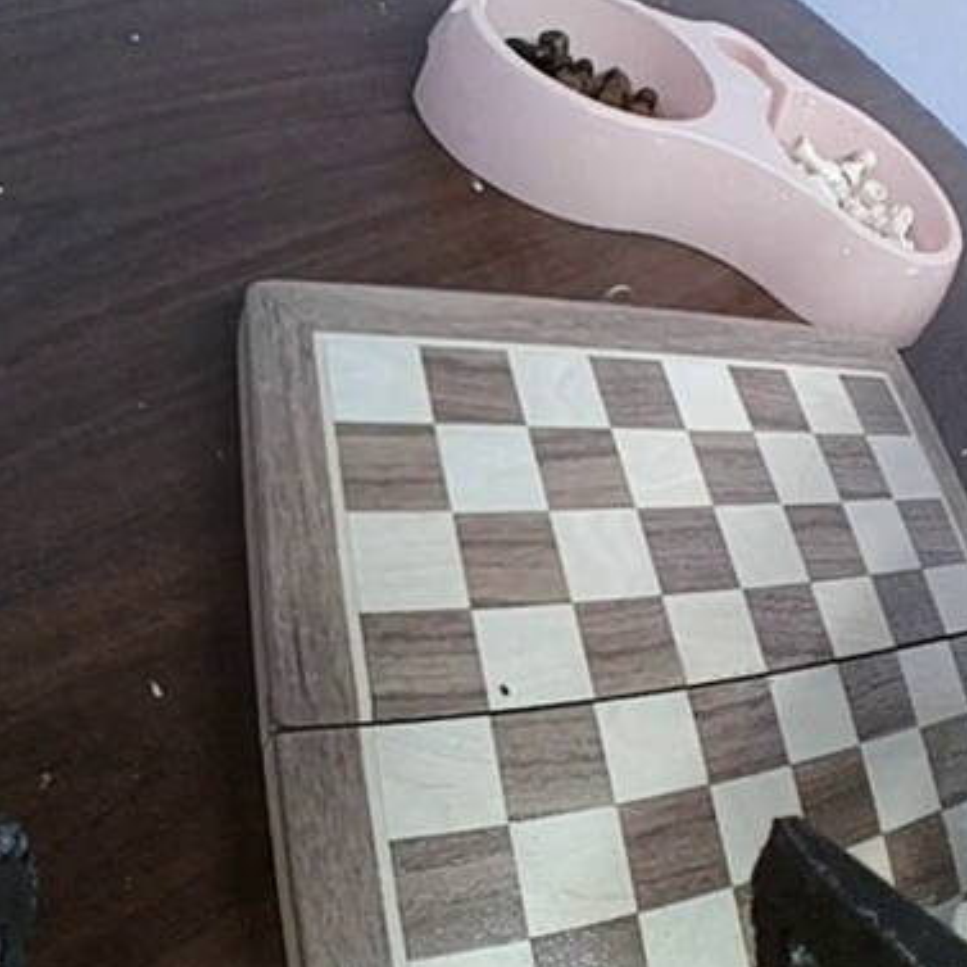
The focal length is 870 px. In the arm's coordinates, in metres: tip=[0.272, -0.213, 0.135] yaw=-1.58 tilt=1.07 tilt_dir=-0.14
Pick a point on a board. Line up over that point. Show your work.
Board: pixel (629, 586)
Where the gripper would land: (290, 924)
Offset right in the picture ≈ 0.093 m
Offset up in the picture ≈ 0.096 m
Picture right, in the arm's axes = (cos(yaw), sin(yaw)) = (cos(-1.58), sin(-1.58)) = (-0.009, -1.000)
Picture up, in the arm's axes = (-sin(yaw), cos(yaw)) = (1.000, -0.009)
Move = offset right · picture right + offset up · picture up = 0.093 · (-0.009, -1.000) + 0.096 · (1.000, -0.009) = (0.095, -0.094) m
New position = tip + move = (0.272, -0.213) + (0.095, -0.094) = (0.367, -0.307) m
Distance to move = √(0.095² + (-0.094)²) = 0.134 m
Lined up already (within 0.02 m)? 0.134 ≥ 0.02, so no
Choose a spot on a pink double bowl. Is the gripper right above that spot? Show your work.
Pink double bowl: pixel (704, 175)
Where the gripper would land: (290, 924)
Offset right in the picture ≈ 0.159 m
Offset up in the picture ≈ 0.291 m
Picture right, in the arm's axes = (cos(yaw), sin(yaw)) = (cos(-1.58), sin(-1.58)) = (-0.009, -1.000)
Picture up, in the arm's axes = (-sin(yaw), cos(yaw)) = (1.000, -0.009)
Move = offset right · picture right + offset up · picture up = 0.159 · (-0.009, -1.000) + 0.291 · (1.000, -0.009) = (0.290, -0.162) m
New position = tip + move = (0.272, -0.213) + (0.290, -0.162) = (0.562, -0.375) m
Distance to move = √(0.290² + (-0.162)²) = 0.332 m
Lined up (within 0.02 m)? 0.332 ≥ 0.02, so no
